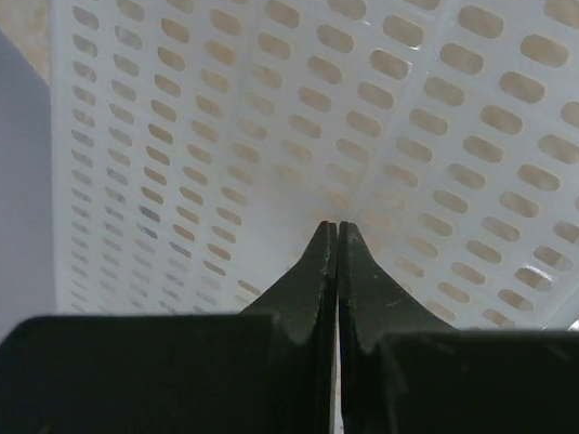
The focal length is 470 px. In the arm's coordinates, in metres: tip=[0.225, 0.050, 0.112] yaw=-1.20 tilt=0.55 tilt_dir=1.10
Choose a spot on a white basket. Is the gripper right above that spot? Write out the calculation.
White basket: at (485, 84)
Going straight down, the gripper lands at: (371, 190)
Offset right in the image ~ 0.035 m
Offset up in the image ~ 0.044 m
Image right, in the arm's axes = (cos(yaw), sin(yaw)) = (cos(-1.20), sin(-1.20)) = (0.362, -0.932)
Image up, in the arm's axes = (-sin(yaw), cos(yaw)) = (0.932, 0.362)
Move = offset right * image right + offset up * image up = 0.035 * (0.362, -0.932) + 0.044 * (0.932, 0.362) = (0.054, -0.017) m
Target = tip + move = (0.225, 0.050) + (0.054, -0.017) = (0.279, 0.033) m
Length of the move = sqrt(0.054**2 + (-0.017)**2) = 0.057 m
Lined up (within 0.02 m)? 0.057 >= 0.02, so no
